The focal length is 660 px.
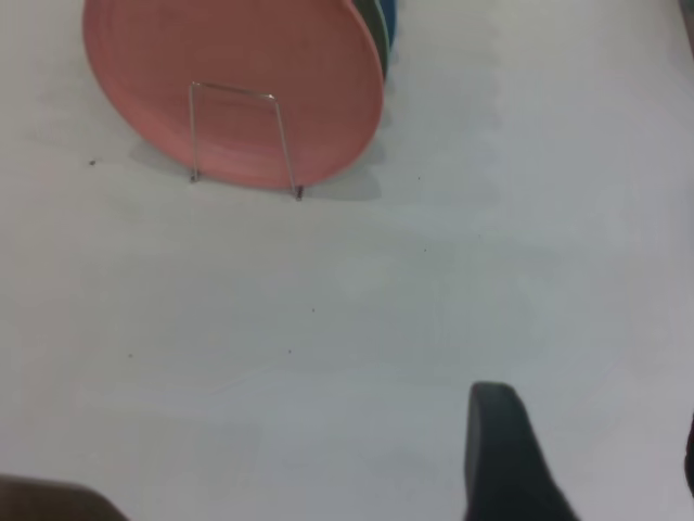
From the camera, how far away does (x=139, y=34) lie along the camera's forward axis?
1.452ft

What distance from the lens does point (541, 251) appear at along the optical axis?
50.1cm

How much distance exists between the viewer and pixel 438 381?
1.456ft

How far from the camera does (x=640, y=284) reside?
1.606 ft

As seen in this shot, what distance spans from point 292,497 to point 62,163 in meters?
0.316

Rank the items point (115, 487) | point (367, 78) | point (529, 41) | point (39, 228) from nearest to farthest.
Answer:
point (115, 487), point (367, 78), point (39, 228), point (529, 41)

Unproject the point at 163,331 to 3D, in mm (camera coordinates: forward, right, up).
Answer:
(453, -122, -45)

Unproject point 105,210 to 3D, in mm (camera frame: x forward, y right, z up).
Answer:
(503, -178, 42)

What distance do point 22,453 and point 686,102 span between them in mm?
591

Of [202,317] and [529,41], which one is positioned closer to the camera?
[202,317]

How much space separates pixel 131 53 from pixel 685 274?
0.429 meters

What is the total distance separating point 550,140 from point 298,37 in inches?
9.52

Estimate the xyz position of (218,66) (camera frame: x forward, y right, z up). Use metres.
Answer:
(0.462, -0.086, 0.139)

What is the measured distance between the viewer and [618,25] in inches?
25.05

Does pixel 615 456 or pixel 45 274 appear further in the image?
pixel 45 274

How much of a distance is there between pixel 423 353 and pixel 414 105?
0.232m

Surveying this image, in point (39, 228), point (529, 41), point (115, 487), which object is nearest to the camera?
point (115, 487)

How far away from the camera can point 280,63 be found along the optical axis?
45.6cm

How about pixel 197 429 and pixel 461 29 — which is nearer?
pixel 197 429

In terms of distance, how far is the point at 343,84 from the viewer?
45.7 centimetres

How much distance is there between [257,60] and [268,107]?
0.040 metres

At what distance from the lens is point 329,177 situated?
1.637 ft

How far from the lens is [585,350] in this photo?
460 mm
